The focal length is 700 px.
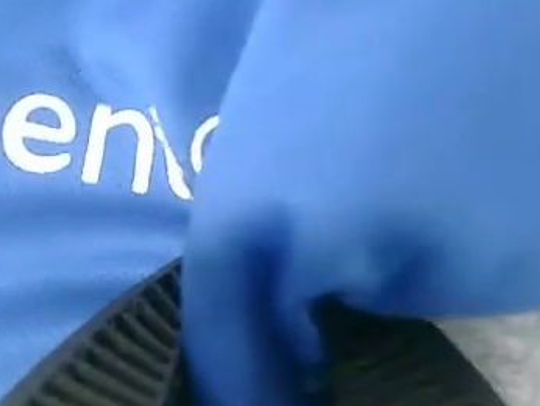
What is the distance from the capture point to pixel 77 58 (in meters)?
0.118

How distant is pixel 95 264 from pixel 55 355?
0.088 ft

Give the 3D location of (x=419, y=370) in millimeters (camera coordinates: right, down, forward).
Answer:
(21, 23, 99)

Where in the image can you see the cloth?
(264,7)

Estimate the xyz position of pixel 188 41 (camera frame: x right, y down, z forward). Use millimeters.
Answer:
(-13, -26, 112)

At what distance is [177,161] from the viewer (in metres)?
0.117

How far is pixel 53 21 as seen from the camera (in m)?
0.117

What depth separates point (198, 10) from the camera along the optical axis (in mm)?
111

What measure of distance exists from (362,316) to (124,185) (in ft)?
0.148

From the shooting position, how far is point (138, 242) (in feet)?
0.403

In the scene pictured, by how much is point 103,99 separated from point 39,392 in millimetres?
48

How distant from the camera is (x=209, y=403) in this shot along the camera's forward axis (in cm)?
11.6

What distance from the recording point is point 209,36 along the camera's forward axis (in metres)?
0.112

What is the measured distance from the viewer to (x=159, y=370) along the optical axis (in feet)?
0.329
